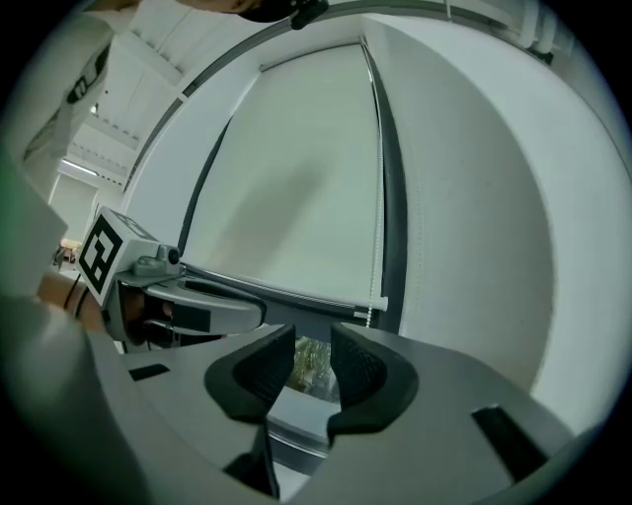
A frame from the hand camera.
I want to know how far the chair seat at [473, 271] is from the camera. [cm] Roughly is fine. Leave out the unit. not in view
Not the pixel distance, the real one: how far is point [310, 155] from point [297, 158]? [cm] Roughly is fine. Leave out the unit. 4
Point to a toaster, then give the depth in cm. no toaster in view
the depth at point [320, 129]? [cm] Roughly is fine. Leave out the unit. 39
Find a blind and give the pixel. [295, 187]
